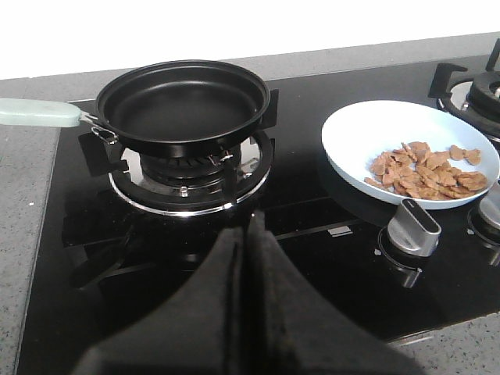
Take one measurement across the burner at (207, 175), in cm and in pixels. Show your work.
Actual size ≈ 16.0 cm
Edge pixels: (112, 187), (269, 168)
Size in pixels = √((269 − 112)² + (187 − 168)²) = 158 px
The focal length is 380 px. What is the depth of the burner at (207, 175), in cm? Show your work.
Depth = focal length × actual size ÷ size in pixels = 380 × 16.0 ÷ 158 = 38.5 cm
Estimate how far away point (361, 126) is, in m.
0.468
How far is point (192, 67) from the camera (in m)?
0.431
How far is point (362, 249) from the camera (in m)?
0.336
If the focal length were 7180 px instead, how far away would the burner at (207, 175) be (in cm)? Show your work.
Depth = focal length × actual size ÷ size in pixels = 7180 × 16.0 ÷ 158 = 727.1 cm
